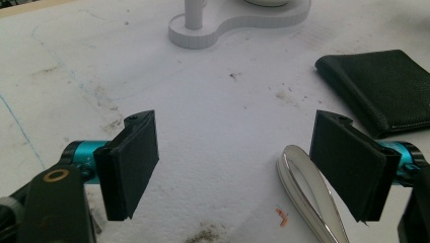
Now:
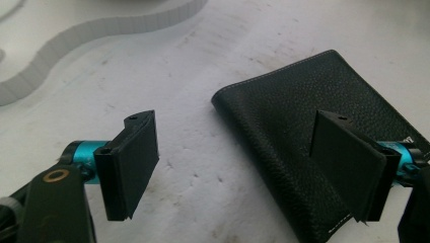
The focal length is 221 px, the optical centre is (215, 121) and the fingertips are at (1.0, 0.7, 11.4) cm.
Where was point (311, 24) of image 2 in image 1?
[382, 39]
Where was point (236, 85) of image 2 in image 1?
[333, 56]
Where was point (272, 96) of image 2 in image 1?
[357, 65]
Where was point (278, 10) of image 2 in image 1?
[357, 28]
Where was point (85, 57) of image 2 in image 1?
[236, 34]
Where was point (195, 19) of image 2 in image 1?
[299, 26]
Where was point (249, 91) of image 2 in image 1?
[343, 61]
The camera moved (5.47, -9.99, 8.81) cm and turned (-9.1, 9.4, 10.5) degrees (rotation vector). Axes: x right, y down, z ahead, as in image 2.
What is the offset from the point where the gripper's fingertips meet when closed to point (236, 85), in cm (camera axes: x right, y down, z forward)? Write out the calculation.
In image 1: (333, 56)
Lens distortion: small
Without the rotation = (333, 56) rotated by (9.1, -9.4, -10.5) degrees = (279, 4)
Shift in y = 4 - 85 = -81 px
Pixels from centre = 4 - 121 = -117 px
Depth = (focal length * move down - pixels from centre * move ahead) / shift = (221 * (-9.99) - (-117) * 8.81) / (-81) = (-2207.79 - (-1030.77)) / (-81) = -1177.02 / (-81) = 14.5 cm
Right of the camera = (x - centre x) * depth / focal length = (236 - 215) * 14.5 / 221 = 1.4 cm
Down from the camera = (y - centre y) * depth / focal length = (85 - 121) * 14.5 / 221 = -2.4 cm
From the fingertips = (right, down, depth) - fingertips = (1.4, -2.4, 14.5) - (1.0, 0.7, 11.4) = (0.4, -3.1, 3.1) cm
Between the fingers? no
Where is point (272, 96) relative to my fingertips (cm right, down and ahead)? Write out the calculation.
In image 1: (357, 65)
Lens distortion: small
Without the rotation = (357, 65) rotated by (9.1, -9.4, -10.5) degrees = (302, 11)
Shift in y = 11 - 96 = -85 px
Pixels from centre = 11 - 121 = -110 px
Depth = (focal length * move down - pixels from centre * move ahead) / shift = (221 * (-9.99) - (-110) * 8.81) / (-85) = (-2207.79 - (-969.1)) / (-85) = -1238.69 / (-85) = 14.6 cm
Right of the camera = (x - centre x) * depth / focal length = (272 - 215) * 14.6 / 221 = 3.8 cm
Down from the camera = (y - centre y) * depth / focal length = (96 - 121) * 14.6 / 221 = -1.7 cm
From the fingertips = (right, down, depth) - fingertips = (3.8, -1.7, 14.6) - (1.0, 0.7, 11.4) = (2.8, -2.4, 3.2) cm
Between the fingers? no
